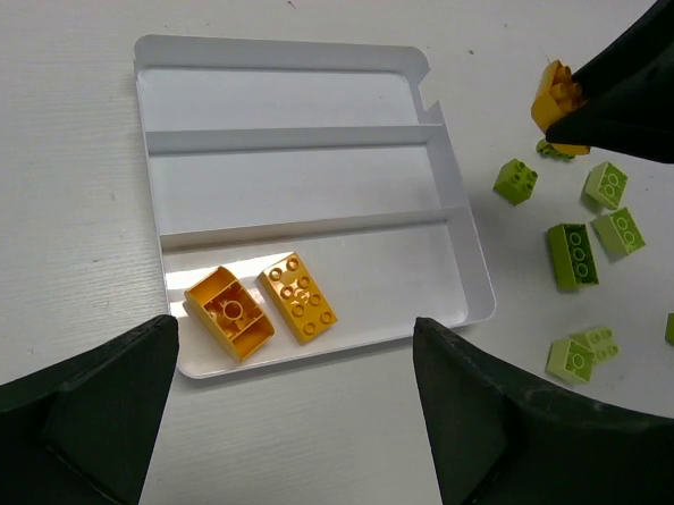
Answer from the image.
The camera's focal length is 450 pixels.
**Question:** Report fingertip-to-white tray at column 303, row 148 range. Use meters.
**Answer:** 0.279 m

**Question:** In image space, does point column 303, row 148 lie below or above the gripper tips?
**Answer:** above

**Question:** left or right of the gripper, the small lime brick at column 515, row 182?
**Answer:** right

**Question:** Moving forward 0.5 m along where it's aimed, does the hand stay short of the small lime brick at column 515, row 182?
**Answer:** no

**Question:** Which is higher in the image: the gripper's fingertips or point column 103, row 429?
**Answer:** the gripper's fingertips

